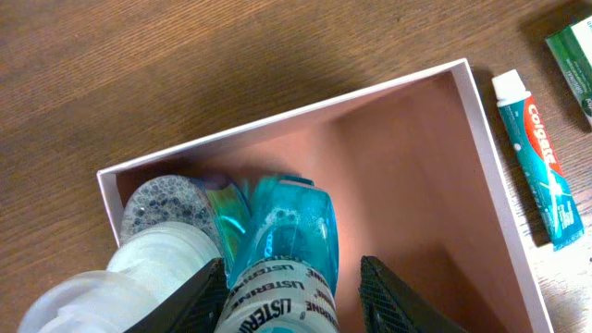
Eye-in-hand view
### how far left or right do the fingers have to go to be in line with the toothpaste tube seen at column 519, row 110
Right: 16.6 cm.

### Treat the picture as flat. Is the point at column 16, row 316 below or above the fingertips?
Below.

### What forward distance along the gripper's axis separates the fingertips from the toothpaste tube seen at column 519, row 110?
Approximately 14.7 cm.

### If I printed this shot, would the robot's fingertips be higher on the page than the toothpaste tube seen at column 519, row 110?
No.

